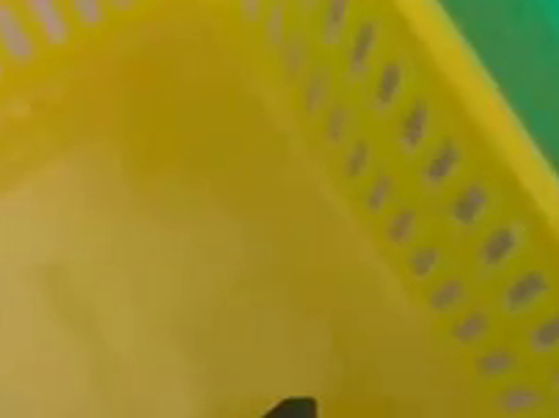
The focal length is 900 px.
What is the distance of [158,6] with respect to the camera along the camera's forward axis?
17.0cm

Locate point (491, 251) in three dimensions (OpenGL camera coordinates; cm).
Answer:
(3.0, -0.6, -12.5)

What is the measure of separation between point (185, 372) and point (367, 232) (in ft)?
0.14

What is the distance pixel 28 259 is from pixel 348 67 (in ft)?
0.23

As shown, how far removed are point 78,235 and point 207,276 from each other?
0.02 metres

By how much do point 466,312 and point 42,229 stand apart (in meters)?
0.08

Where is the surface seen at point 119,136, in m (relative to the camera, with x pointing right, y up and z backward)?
(-0.029, 0.013, -0.172)

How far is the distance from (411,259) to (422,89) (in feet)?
0.14

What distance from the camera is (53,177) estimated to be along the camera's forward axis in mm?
170

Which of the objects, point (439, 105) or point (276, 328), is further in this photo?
point (276, 328)

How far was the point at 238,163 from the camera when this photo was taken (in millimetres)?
171

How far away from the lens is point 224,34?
17.5 cm

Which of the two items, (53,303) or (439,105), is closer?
(439,105)

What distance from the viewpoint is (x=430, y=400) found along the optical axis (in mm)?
157

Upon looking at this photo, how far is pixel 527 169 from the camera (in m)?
0.11

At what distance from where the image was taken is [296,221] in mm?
168

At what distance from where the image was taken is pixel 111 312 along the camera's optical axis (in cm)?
16.3

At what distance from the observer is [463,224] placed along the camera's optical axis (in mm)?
130

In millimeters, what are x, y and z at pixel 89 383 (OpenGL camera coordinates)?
(-33, -31, -160)

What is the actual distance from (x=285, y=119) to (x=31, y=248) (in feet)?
0.17
